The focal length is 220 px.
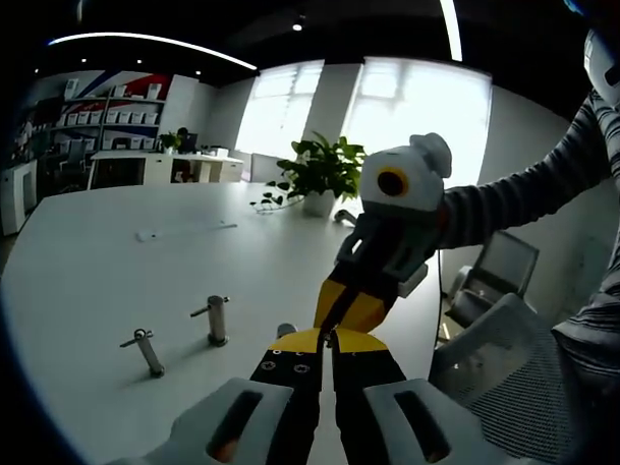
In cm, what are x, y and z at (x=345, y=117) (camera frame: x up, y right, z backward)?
(151.3, 44.9, -252.6)

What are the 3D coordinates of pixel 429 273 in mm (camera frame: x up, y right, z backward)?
(-129, 374, -600)

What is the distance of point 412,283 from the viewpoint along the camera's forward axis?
151mm

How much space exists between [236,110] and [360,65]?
287.6 cm

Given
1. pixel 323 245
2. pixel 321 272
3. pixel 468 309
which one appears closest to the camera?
pixel 321 272

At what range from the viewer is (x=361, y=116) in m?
2.503

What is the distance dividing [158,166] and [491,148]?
3908mm

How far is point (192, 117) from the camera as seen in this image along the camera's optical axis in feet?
13.641

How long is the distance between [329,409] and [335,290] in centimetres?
14.2

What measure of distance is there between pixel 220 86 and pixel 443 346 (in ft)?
20.482

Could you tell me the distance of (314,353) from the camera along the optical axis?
0.273 feet

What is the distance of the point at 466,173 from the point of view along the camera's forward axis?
190.1 cm

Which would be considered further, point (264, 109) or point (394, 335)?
point (264, 109)

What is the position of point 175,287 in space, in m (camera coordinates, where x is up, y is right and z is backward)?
(-0.087, -0.217, -0.290)

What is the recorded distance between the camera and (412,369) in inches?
9.25

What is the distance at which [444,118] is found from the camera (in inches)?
76.07

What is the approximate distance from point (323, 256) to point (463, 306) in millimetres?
1068

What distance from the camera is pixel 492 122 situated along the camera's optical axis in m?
1.573

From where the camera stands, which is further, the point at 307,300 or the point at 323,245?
the point at 323,245

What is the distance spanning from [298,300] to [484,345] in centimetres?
30.8

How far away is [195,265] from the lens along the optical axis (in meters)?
0.366

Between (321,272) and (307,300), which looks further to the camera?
(321,272)

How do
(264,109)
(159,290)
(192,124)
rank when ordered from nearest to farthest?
(159,290) → (264,109) → (192,124)
